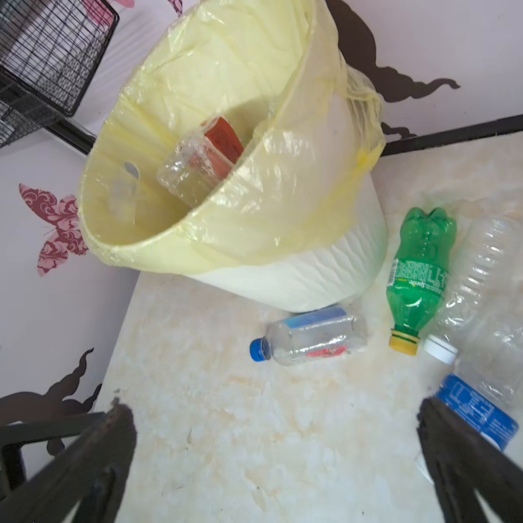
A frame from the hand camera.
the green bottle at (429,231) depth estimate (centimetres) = 34
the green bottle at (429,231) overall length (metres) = 0.16
